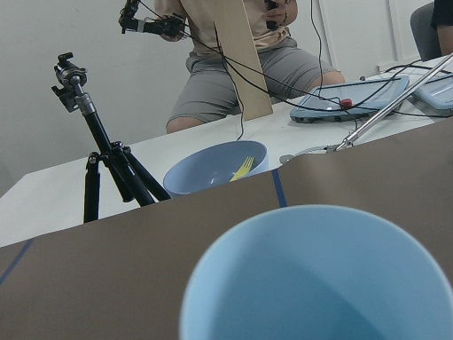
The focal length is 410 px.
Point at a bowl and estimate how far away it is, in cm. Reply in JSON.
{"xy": [209, 167], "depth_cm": 82.1}
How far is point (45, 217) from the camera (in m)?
0.962
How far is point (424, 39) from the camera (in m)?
1.575
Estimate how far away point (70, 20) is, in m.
2.239
